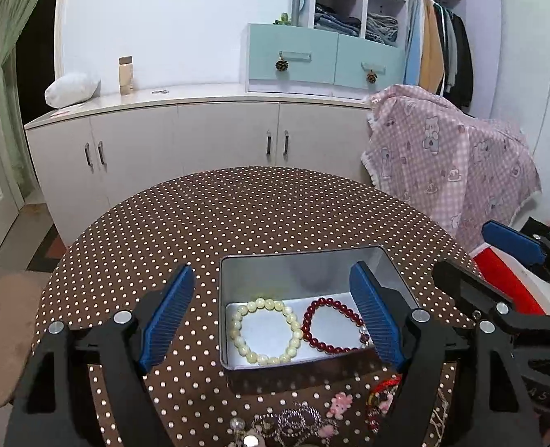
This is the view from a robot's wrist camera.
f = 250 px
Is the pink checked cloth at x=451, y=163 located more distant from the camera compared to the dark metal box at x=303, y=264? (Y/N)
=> Y
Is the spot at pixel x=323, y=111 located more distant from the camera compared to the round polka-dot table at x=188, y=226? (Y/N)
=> Y
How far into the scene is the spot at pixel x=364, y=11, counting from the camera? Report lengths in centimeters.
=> Somewhere near 75.1 centimeters.
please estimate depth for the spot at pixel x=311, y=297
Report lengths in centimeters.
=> Roughly 24.2 centimeters from the viewpoint.
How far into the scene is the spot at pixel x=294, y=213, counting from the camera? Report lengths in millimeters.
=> I'd estimate 363 millimeters.
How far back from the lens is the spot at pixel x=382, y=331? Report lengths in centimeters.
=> Somewhere near 8.1 centimeters.
